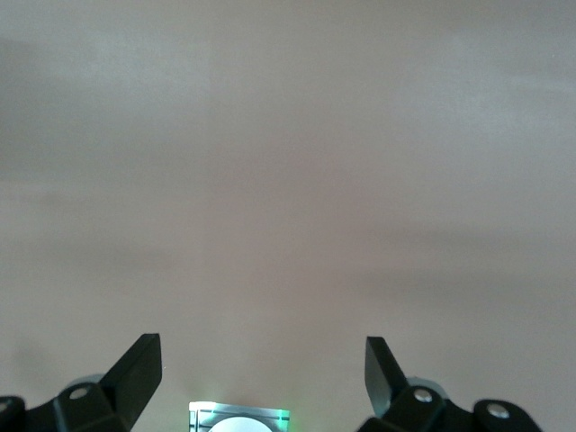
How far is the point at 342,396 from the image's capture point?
2.148 ft

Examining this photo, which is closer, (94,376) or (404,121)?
(404,121)

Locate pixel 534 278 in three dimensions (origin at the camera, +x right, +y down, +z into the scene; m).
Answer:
(0.419, 0.105, 0.593)

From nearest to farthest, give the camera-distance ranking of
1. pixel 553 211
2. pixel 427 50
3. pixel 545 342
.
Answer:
pixel 427 50
pixel 553 211
pixel 545 342

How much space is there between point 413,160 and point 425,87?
110 mm

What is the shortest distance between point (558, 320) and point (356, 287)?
36.5cm

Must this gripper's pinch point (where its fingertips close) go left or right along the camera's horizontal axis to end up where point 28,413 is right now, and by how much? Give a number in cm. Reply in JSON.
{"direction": "left", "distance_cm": 6.8}

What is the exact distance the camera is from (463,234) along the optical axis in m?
0.58

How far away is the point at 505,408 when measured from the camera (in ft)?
0.31

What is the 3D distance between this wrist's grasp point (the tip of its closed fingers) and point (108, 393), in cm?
7.1

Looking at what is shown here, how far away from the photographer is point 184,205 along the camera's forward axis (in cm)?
57.5

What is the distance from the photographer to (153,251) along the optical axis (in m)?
0.59

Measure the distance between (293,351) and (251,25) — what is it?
54.6cm

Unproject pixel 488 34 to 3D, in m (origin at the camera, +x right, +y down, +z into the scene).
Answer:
(0.291, -0.269, 0.507)

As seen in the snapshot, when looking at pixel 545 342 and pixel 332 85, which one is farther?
pixel 545 342

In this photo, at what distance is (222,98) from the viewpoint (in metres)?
0.54

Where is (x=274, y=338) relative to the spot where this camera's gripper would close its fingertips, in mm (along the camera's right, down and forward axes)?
(-19, 160, 465)

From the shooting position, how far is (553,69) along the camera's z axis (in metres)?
0.52

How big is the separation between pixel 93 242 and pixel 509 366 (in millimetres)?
777

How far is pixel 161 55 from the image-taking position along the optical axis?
0.52m

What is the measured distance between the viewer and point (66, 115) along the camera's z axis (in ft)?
1.79

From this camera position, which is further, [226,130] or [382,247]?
[382,247]

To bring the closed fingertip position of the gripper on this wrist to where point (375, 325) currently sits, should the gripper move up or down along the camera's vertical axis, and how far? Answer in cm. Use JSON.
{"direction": "down", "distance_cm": 13.3}

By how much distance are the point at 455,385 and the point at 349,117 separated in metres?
0.53

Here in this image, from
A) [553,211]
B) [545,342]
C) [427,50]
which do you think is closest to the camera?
[427,50]

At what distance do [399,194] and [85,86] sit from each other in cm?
52.1

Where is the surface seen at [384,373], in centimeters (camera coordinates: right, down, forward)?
(3.2, 5.3, 11.8)
